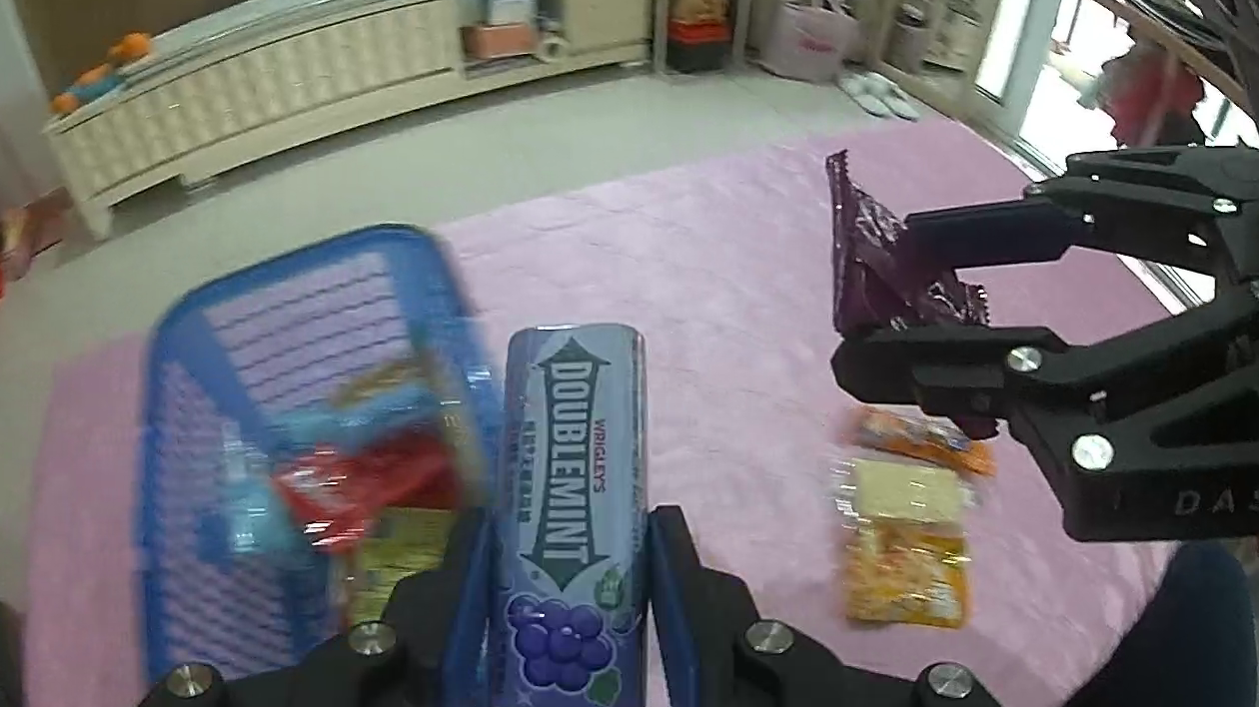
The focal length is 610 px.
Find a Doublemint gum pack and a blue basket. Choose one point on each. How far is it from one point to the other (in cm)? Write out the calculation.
Doublemint gum pack: at (569, 509), depth ≈ 10.9 cm
Blue basket: at (269, 338), depth ≈ 30.3 cm
Offset across the image ≈ 16.6 cm
Depth offset = 30.3 - 10.9 = 19.4 cm
Straight-line distance = √(offset across the image² + depth offset²) = √(16.6² + 19.4²) = 25.5 cm
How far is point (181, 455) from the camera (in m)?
0.240
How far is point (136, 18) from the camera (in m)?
1.109
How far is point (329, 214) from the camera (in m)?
1.099
